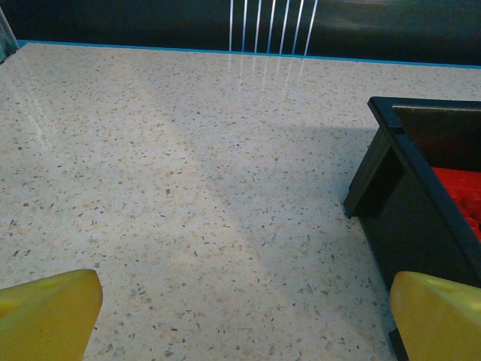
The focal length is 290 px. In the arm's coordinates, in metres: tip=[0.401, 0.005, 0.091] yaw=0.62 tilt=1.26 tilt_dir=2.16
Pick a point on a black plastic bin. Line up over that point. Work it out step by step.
Black plastic bin: at (416, 229)
Going straight down, the gripper lands at: (232, 356)
Offset right in the image: about 0.090 m
Offset up in the image: about 0.045 m
Image right, in the arm's axes = (cos(yaw), sin(yaw)) = (cos(0.62), sin(0.62)) = (0.814, 0.581)
Image up, in the arm's axes = (-sin(yaw), cos(yaw)) = (-0.581, 0.814)
Move = offset right * image right + offset up * image up = 0.090 * (0.814, 0.581) + 0.045 * (-0.581, 0.814) = (0.047, 0.089) m
New position = tip + move = (0.401, 0.005) + (0.047, 0.089) = (0.448, 0.094) m
Length of the move = sqrt(0.047^2 + 0.089^2) = 0.101 m
Lined up already (within 0.02 m)? 0.101 >= 0.02, so no
